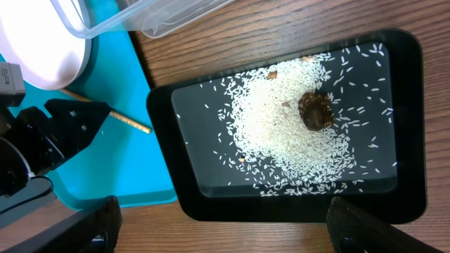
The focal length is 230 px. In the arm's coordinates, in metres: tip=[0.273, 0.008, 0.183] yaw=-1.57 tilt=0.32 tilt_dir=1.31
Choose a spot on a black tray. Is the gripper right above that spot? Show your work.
Black tray: at (392, 197)
Spot straight below the gripper: (272, 103)
Gap right in the image ~ 0.137 m
Gap up in the image ~ -0.093 m
Image right, in the arm's axes = (cos(yaw), sin(yaw)) = (cos(-1.57), sin(-1.57)) = (0.001, -1.000)
Image up, in the arm's axes = (-sin(yaw), cos(yaw)) = (1.000, 0.001)
Move = gap right * image right + gap up * image up = 0.137 * (0.001, -1.000) + (-0.093) * (1.000, 0.001) = (-0.093, -0.137) m
New position = tip + move = (0.273, 0.008) + (-0.093, -0.137) = (0.180, -0.129) m
Distance to move = sqrt((-0.093)**2 + (-0.137)**2) = 0.166 m
Lined up (within 0.02 m)? 0.166 >= 0.02, so no
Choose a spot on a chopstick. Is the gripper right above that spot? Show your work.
Chopstick: at (136, 125)
Spot straight below the gripper: (272, 103)
Gap right in the image ~ -0.194 m
Gap up in the image ~ -0.048 m
Image right, in the arm's axes = (cos(yaw), sin(yaw)) = (cos(-1.57), sin(-1.57)) = (0.001, -1.000)
Image up, in the arm's axes = (-sin(yaw), cos(yaw)) = (1.000, 0.001)
Move = gap right * image right + gap up * image up = -0.194 * (0.001, -1.000) + (-0.048) * (1.000, 0.001) = (-0.048, 0.194) m
New position = tip + move = (0.273, 0.008) + (-0.048, 0.194) = (0.225, 0.202) m
Distance to move = sqrt((-0.048)**2 + 0.194**2) = 0.200 m
Lined up (within 0.02 m)? 0.200 >= 0.02, so no
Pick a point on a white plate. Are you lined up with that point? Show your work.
White plate: at (39, 46)
Spot straight below the gripper: (272, 103)
Gap right in the image ~ -0.352 m
Gap up in the image ~ 0.061 m
Image right, in the arm's axes = (cos(yaw), sin(yaw)) = (cos(-1.57), sin(-1.57)) = (0.001, -1.000)
Image up, in the arm's axes = (-sin(yaw), cos(yaw)) = (1.000, 0.001)
Move = gap right * image right + gap up * image up = -0.352 * (0.001, -1.000) + 0.061 * (1.000, 0.001) = (0.061, 0.352) m
New position = tip + move = (0.273, 0.008) + (0.061, 0.352) = (0.334, 0.360) m
Distance to move = sqrt(0.061**2 + 0.352**2) = 0.357 m
Lined up (within 0.02 m)? 0.357 >= 0.02, so no
